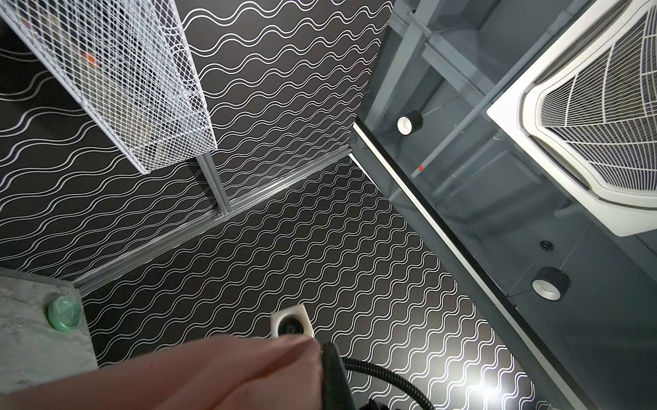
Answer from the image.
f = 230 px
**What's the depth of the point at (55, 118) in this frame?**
roughly 0.337m

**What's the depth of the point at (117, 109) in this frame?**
roughly 0.262m

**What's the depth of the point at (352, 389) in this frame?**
roughly 0.065m

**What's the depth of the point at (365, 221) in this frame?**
roughly 0.807m

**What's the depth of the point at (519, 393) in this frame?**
roughly 0.637m

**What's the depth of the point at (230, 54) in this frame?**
roughly 0.401m

